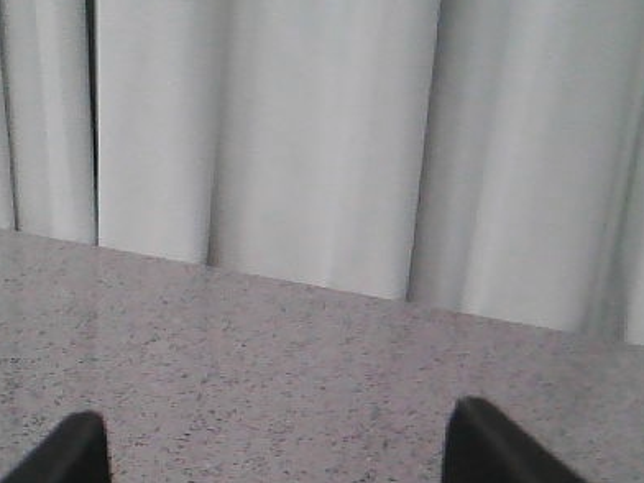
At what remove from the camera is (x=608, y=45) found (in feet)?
1.846

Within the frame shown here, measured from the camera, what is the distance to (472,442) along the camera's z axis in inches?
4.02

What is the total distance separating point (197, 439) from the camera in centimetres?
45.5

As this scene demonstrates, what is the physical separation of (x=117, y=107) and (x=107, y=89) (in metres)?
0.015

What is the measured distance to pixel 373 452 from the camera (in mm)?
464

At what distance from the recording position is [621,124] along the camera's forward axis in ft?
1.921

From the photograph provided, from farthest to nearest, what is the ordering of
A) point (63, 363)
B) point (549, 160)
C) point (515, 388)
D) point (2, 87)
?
point (2, 87) → point (549, 160) → point (515, 388) → point (63, 363)

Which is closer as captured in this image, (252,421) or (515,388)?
(252,421)

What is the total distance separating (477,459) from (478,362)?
48.5 centimetres

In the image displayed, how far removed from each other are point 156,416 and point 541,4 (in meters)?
0.371

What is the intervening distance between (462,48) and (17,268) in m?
0.375

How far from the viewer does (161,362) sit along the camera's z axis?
523 millimetres

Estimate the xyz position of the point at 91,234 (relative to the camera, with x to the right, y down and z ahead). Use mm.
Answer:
(-195, -6, 671)

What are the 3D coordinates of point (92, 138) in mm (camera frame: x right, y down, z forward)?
(-185, -83, 642)

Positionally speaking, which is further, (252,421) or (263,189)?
(263,189)

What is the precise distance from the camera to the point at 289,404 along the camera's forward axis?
0.496m

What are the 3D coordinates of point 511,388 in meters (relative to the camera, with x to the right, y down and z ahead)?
(0.126, 0.098, 0.546)

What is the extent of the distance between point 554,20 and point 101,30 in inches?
12.74

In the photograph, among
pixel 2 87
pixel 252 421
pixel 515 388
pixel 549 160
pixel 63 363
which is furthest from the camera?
pixel 2 87

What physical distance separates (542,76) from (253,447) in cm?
32.3

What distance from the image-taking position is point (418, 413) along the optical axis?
50.6 centimetres

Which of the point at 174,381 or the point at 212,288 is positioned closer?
the point at 174,381

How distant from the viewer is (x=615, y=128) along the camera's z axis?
1.918 feet
